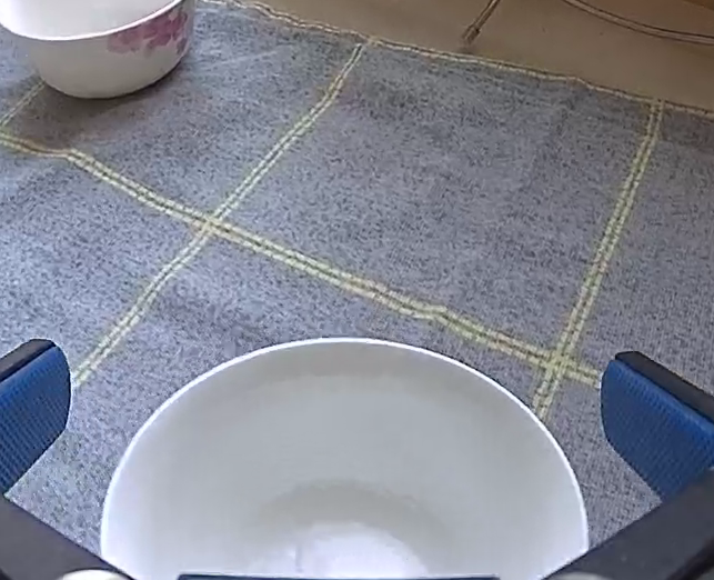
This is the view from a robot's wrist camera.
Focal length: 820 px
Q: distance between pixel (138, 10) and pixel (702, 68)? Use centimeters.
~31.2 cm.
Guess how far pixel (1, 458) is from the lens. Use centimeters.
~10.6 cm.
I'd like the distance from the camera to pixel (138, 10). Use centimeters.
~43.3 cm.
Which is at a greater distance from the camera, pixel (163, 225) or pixel (599, 28)?
Pixel (599, 28).
Pixel (702, 68) or pixel (347, 538), farther from camera?
Pixel (702, 68).
